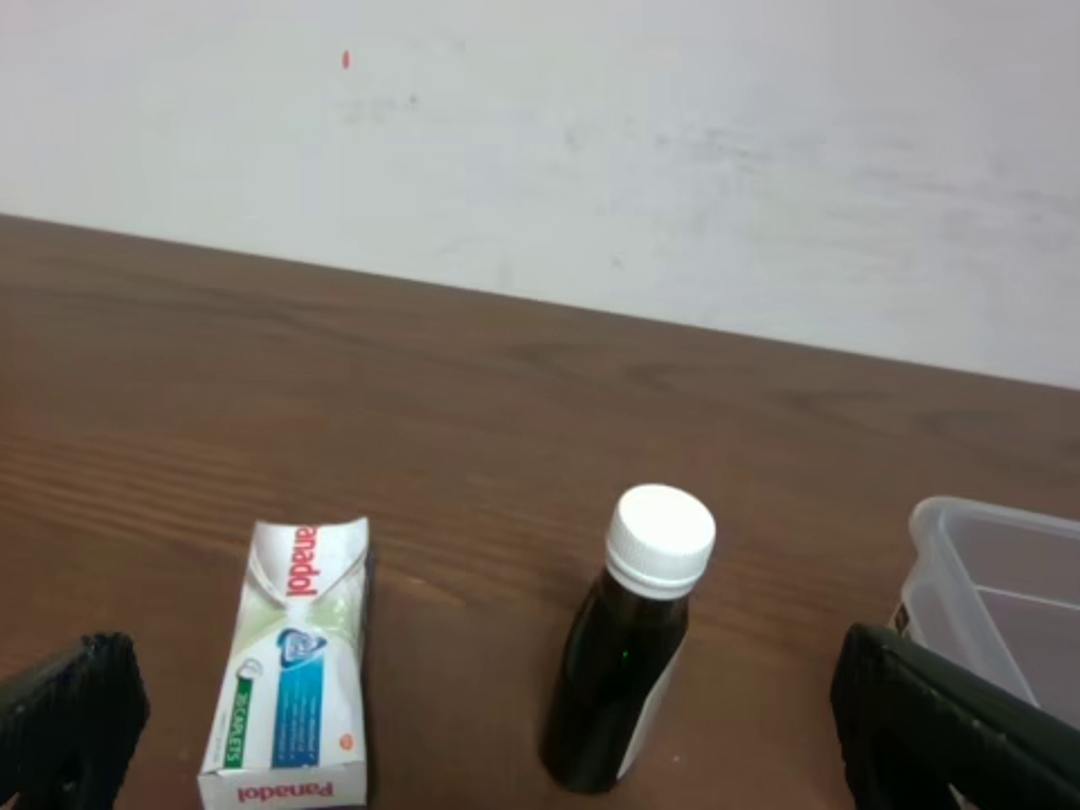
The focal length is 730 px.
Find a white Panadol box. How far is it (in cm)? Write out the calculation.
Position in the image: (289, 730)
Edge pixels: (227, 663), (360, 664)
Span in the image = sqrt((360 - 227)**2 + (664 - 663)**2) = 133 px
Actual span ~ 4.6 cm
Distance = focal length * actual span / span in the image = 730 * 4.6 / 133 = 25.2 cm
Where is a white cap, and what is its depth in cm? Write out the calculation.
Position in the image: (662, 525)
Edge pixels: (642, 594), (677, 489)
Span in the image = sqrt((677 - 642)**2 + (594 - 489)**2) = 111 px
Actual span ~ 3.4 cm
Distance = focal length * actual span / span in the image = 730 * 3.4 / 111 = 22.4 cm
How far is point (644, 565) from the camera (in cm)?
20.9
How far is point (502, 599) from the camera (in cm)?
33.6
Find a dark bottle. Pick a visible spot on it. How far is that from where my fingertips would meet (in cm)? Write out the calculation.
Where the fingertips would meet: pixel (464, 666), depth ~ 9.5 cm
Dark bottle: pixel (628, 631), depth ~ 22.0 cm
Forward = object depth - fingertip depth = 22.0 - 9.5 = 12.5 cm
Right of the fingertips ~ 4.8 cm
Down from the fingertips ~ 3.4 cm
Distance = sqrt(forward**2 + right**2 + down**2) = sqrt(12.5**2 + 4.8**2 + 3.4**2) = 13.8 cm
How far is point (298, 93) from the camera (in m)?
0.591
